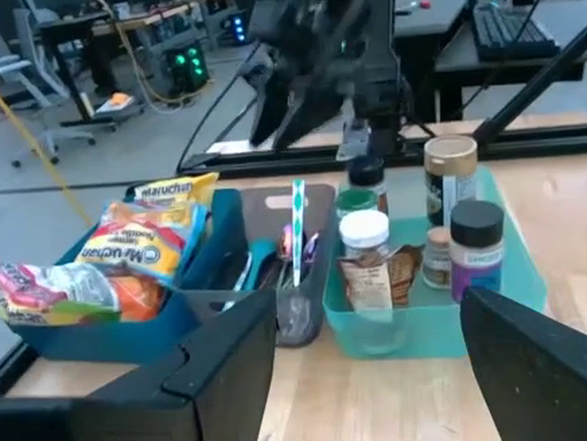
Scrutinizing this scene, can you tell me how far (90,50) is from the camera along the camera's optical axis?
4.221 meters

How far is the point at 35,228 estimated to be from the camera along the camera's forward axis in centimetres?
281.1

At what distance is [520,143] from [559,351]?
0.689 metres

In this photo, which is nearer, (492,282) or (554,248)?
(492,282)

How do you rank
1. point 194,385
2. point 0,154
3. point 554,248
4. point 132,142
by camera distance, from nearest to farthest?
point 194,385
point 554,248
point 132,142
point 0,154

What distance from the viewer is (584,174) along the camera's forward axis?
1.894 ft

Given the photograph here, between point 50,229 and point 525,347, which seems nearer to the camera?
point 525,347

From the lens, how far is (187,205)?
21.30 inches

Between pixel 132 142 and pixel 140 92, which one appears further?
pixel 140 92

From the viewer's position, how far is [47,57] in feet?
12.658

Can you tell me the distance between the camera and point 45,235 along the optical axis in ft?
8.845

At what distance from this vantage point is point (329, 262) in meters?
0.441

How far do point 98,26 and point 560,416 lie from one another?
186.56 inches

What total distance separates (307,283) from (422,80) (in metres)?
0.731

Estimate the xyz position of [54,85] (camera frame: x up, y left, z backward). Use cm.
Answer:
(114.5, 202.5, -384.8)

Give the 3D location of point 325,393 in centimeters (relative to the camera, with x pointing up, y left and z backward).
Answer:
(-15.0, -2.8, -37.6)

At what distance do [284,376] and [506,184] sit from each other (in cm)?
41.7

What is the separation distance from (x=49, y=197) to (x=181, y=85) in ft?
6.761

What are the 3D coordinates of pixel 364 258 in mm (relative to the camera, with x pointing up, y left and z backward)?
(-31, -58, -354)

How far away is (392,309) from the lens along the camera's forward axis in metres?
0.349

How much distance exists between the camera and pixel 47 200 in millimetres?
3152

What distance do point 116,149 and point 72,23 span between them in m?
1.127

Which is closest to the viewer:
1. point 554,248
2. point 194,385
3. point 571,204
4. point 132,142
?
point 194,385
